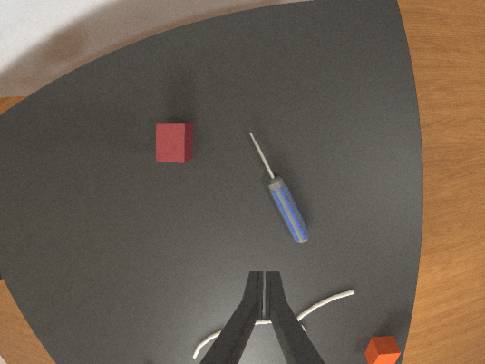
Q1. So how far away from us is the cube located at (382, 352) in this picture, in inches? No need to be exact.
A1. Depth: 12 inches.

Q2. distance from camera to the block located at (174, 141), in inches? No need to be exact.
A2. Maybe 10 inches.

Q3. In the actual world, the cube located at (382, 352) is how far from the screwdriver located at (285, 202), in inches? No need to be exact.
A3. Close to 11 inches.

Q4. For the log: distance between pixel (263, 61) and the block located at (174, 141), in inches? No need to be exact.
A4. My estimate is 5 inches.

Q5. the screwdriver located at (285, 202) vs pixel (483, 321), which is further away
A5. That would be pixel (483, 321).

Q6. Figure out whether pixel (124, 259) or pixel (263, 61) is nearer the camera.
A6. It's pixel (263, 61).

